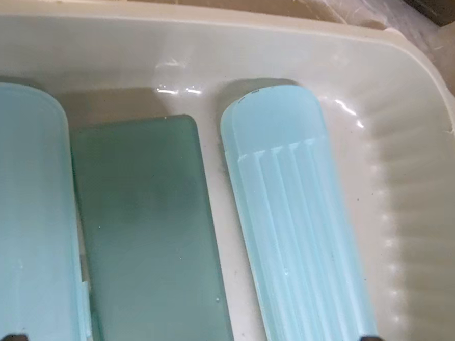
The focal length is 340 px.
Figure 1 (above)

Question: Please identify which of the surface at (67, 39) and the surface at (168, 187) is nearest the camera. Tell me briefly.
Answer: I'd say the surface at (67, 39).

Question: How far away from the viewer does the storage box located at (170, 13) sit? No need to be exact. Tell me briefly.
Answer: The depth is 6 inches.

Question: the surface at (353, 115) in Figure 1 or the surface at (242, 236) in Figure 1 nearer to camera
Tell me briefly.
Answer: The surface at (242, 236) in Figure 1 is in front.

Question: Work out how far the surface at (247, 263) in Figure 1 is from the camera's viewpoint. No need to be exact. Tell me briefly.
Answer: It's roughly 9 inches from the lens.

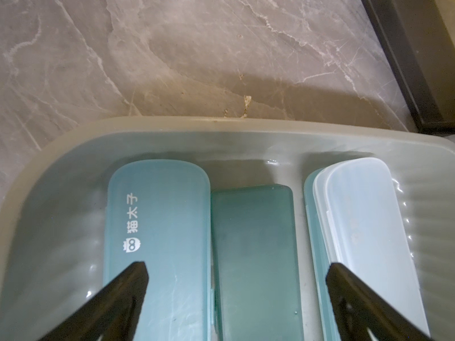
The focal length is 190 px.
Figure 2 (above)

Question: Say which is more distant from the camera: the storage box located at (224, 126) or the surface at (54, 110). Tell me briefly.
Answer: The surface at (54, 110) is the more distant one.

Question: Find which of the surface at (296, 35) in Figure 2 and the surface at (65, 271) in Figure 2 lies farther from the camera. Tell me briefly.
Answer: It would be the surface at (296, 35) in Figure 2.

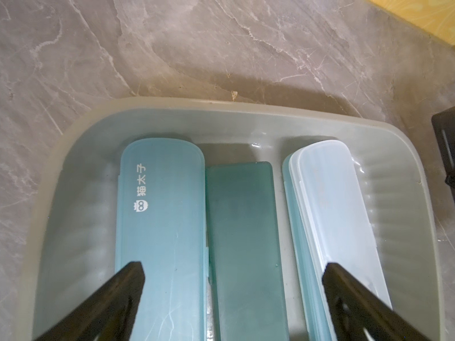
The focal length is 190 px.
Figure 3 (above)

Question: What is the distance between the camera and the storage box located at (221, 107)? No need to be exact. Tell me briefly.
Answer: About 6 inches from the camera.

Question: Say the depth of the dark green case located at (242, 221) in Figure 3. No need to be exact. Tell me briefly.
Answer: I'd say 7 inches.

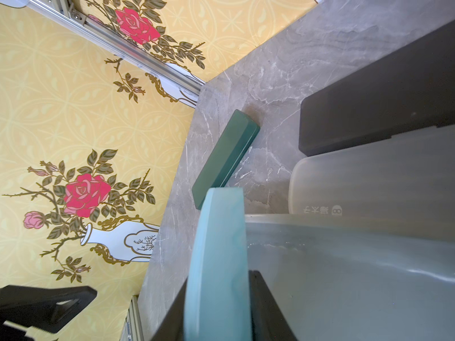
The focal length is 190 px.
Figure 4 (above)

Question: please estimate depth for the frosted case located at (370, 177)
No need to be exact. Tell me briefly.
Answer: The depth is 7 inches.

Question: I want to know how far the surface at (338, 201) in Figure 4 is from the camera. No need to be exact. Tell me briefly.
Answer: That's 7 inches.

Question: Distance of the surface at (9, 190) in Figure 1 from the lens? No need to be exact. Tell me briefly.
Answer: Its depth is about 6 inches.

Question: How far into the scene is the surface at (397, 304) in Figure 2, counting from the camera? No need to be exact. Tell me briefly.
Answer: Depth: 7 inches.

